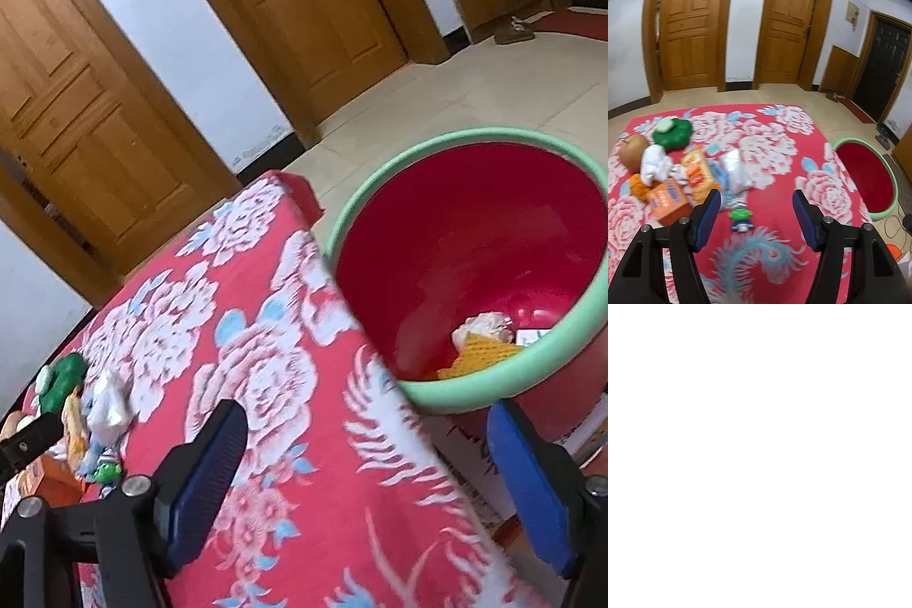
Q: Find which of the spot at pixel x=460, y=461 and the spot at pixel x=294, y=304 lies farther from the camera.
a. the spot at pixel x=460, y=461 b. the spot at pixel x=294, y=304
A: a.
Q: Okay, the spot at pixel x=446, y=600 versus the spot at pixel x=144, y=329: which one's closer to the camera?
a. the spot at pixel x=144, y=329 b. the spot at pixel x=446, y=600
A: b.
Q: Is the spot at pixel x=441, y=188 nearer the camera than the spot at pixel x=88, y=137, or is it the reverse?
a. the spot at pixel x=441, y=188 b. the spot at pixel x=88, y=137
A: a.
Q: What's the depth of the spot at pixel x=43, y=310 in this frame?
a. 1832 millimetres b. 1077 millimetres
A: a.
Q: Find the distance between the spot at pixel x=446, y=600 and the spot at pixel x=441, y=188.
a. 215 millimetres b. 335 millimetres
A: b.
